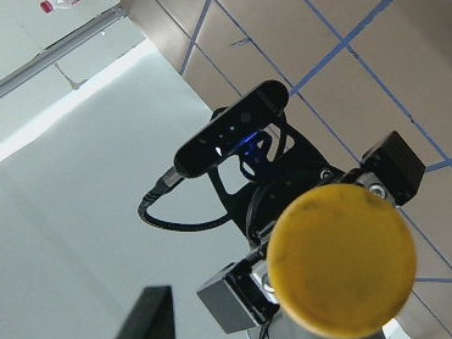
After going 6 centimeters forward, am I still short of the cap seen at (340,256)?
no
